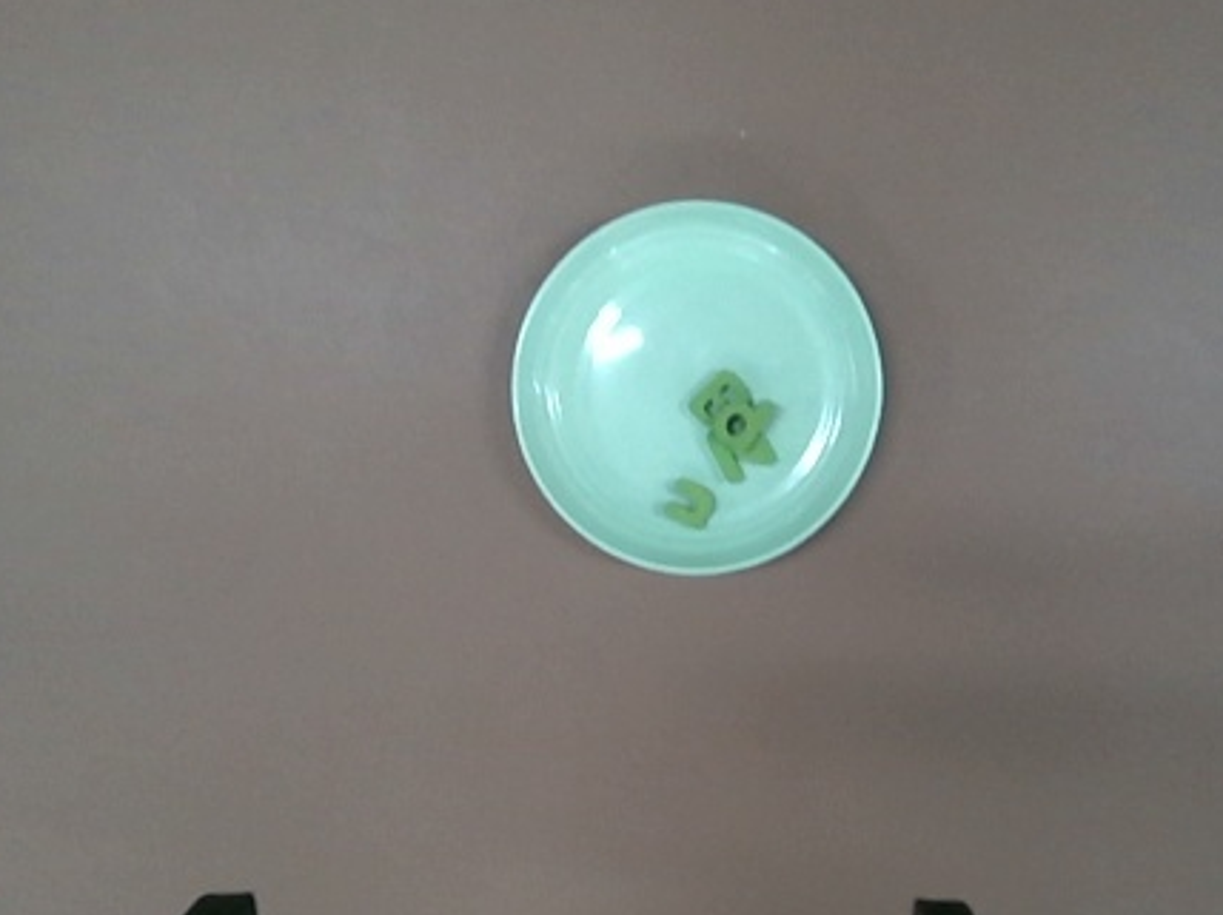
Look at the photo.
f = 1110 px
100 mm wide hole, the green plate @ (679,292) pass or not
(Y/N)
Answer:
N
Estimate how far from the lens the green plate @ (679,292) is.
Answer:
Roughly 24.0 in.
